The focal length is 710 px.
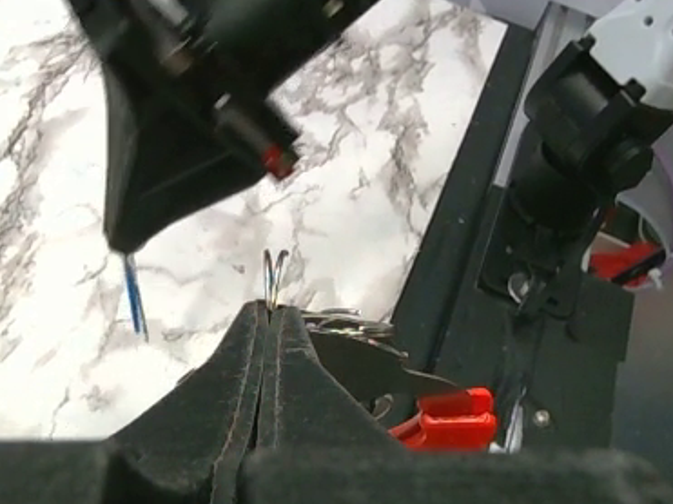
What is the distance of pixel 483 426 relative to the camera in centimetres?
19.2

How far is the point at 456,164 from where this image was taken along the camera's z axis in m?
0.60

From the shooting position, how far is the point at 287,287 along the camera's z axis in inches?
19.26

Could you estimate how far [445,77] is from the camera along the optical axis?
0.67 meters

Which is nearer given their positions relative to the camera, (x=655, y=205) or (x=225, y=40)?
(x=225, y=40)

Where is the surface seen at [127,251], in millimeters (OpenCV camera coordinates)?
(-95, -1, 318)

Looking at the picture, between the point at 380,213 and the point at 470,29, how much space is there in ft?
0.92

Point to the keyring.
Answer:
[274,272]

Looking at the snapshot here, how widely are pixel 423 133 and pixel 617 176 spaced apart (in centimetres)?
18.3

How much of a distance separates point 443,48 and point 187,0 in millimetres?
490

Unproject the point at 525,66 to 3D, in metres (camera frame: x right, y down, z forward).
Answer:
(0.186, -0.184, 0.704)

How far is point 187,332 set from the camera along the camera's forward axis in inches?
17.84

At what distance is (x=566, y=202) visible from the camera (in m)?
0.53

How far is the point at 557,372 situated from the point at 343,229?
180 mm

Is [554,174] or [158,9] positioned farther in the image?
[554,174]

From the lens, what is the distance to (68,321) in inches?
17.30

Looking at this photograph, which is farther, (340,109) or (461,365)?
(340,109)

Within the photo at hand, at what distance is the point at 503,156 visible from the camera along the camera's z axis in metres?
0.62
